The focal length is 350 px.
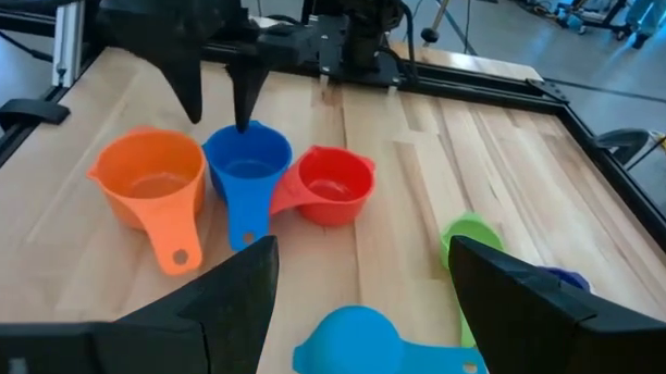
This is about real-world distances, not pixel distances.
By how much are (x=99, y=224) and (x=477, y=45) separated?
3271mm

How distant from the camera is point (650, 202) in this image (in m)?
0.46

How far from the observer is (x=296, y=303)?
29.3cm

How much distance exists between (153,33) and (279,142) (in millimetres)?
155

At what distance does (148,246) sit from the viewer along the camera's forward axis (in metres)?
0.30

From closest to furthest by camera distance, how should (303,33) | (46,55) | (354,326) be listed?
(354,326)
(303,33)
(46,55)

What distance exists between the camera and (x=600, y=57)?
11.083 feet

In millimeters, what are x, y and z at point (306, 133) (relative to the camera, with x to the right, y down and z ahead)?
(-34, -68, 450)

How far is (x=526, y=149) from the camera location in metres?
0.52

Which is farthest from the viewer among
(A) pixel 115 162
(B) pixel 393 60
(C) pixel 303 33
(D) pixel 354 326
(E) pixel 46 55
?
(B) pixel 393 60

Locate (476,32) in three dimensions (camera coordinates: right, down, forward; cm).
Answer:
(129.6, -140.3, 317.4)

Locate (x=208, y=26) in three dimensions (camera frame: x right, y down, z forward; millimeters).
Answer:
(-90, -116, 255)

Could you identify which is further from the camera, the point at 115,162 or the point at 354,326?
the point at 115,162

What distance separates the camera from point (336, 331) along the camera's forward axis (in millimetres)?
246

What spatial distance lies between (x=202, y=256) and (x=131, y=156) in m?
0.12

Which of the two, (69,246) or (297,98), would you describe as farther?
(297,98)

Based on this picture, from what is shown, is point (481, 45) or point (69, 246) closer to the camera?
point (69, 246)

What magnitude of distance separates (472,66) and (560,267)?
0.43 meters

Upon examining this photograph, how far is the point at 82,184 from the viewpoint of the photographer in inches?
13.10

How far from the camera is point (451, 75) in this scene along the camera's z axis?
60.3 cm

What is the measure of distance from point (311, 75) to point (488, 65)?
373mm

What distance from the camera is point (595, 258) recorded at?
1.300ft

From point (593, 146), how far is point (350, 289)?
0.47m
